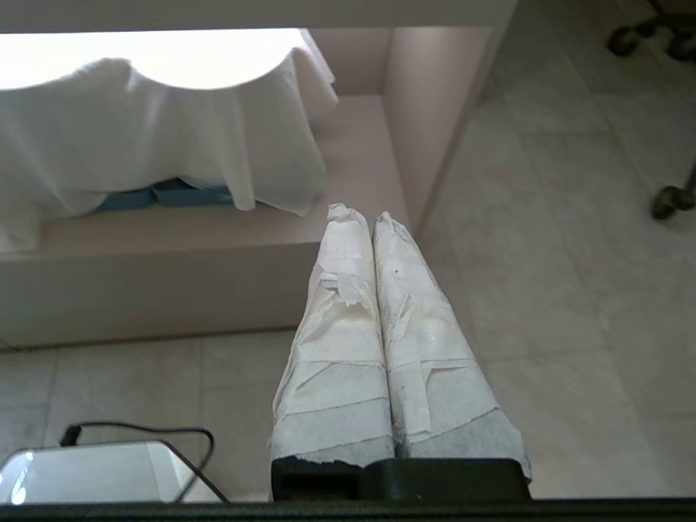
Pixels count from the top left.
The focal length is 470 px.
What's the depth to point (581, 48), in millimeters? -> Maybe 1736 millimeters.
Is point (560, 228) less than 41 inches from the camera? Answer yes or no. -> No
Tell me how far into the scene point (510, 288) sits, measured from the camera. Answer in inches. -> The depth is 50 inches.
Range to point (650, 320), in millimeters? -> Approximately 1259 millimeters.
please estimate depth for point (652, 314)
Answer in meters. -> About 1.27 meters.
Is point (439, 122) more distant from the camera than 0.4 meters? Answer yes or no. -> Yes
